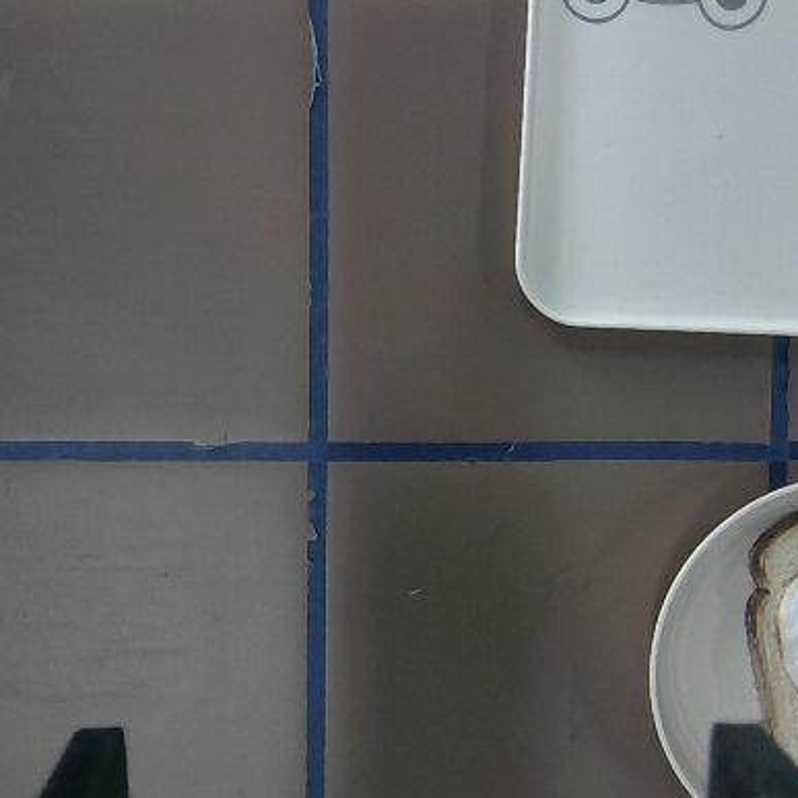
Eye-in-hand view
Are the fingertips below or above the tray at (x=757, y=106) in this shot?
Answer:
below
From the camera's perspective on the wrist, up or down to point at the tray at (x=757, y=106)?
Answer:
up
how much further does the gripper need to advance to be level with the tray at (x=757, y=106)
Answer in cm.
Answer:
34.8 cm
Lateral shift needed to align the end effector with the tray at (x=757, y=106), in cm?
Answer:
right 19.9 cm
